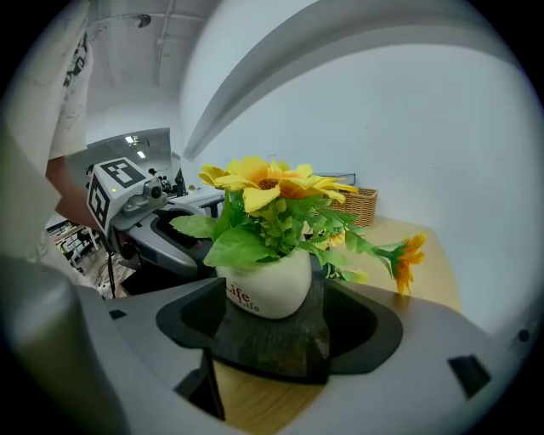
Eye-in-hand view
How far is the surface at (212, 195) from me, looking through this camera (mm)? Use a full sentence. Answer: The distance from the camera to the surface at (212, 195) is 1256 mm.
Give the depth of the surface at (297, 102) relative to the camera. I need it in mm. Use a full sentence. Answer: The z-distance from the camera to the surface at (297, 102) is 456 mm.
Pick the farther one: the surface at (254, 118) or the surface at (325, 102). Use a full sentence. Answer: Between the surface at (254, 118) and the surface at (325, 102), the more distant from the lens is the surface at (254, 118).
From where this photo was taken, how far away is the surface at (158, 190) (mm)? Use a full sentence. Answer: From the viewpoint of this photo, the surface at (158, 190) is 152 mm away.
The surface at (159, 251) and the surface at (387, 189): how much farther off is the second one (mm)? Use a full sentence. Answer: The surface at (387, 189) sits deeper in the scene than the surface at (159, 251), by 229 mm.
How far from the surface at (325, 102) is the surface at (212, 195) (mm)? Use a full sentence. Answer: As the crow flies, the surface at (212, 195) to the surface at (325, 102) is 1223 mm.
